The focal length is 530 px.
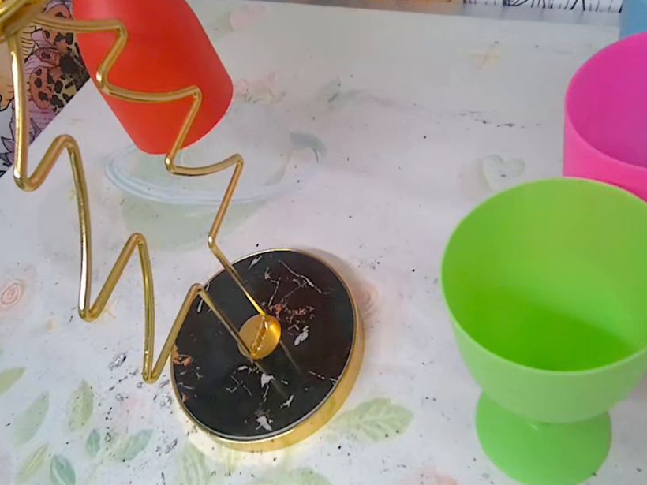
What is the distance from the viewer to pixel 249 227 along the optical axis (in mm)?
498

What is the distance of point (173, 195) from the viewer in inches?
21.83

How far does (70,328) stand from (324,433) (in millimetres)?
280

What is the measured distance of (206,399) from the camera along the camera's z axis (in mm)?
384

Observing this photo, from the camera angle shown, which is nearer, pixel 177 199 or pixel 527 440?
pixel 527 440

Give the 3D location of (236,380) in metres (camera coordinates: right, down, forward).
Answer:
(-0.066, 0.098, 0.386)

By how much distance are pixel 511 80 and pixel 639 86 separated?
0.785 ft

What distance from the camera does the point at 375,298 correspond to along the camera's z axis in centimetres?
41.6

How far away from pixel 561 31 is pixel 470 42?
8.0 cm

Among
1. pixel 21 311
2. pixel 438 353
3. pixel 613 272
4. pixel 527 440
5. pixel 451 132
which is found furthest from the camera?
pixel 21 311

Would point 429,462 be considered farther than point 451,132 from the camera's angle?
No

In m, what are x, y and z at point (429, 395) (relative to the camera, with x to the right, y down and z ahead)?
(0.071, 0.100, 0.362)

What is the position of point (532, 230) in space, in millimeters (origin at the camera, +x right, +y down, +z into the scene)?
(92, -3, 246)

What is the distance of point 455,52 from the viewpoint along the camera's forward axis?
55.0cm

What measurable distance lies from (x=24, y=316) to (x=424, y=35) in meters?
0.496

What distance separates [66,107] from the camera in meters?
0.723

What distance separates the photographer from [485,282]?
25.3cm

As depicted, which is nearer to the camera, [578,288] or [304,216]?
[578,288]

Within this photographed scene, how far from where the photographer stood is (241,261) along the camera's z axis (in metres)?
0.450

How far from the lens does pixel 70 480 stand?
1.309 ft

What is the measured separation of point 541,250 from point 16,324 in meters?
0.498

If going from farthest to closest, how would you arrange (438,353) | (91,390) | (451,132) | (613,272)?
(451,132)
(91,390)
(438,353)
(613,272)

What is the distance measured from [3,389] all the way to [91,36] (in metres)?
0.337
